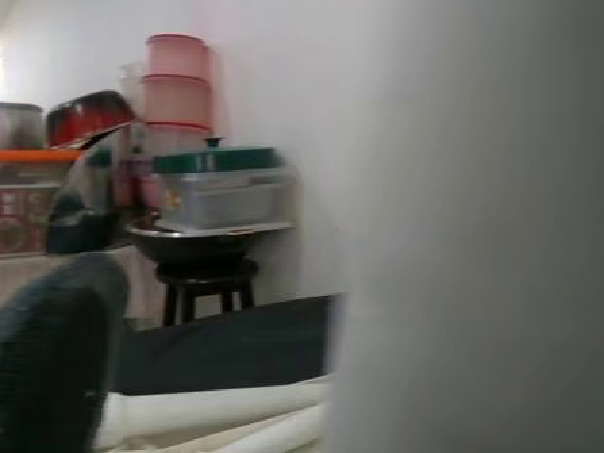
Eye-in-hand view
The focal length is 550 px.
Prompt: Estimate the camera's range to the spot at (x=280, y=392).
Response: 57.7 centimetres

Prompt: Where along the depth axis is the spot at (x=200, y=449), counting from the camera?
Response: 51.1 centimetres

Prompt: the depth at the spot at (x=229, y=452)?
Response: 50.4 centimetres

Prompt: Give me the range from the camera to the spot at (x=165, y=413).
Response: 51.0 centimetres

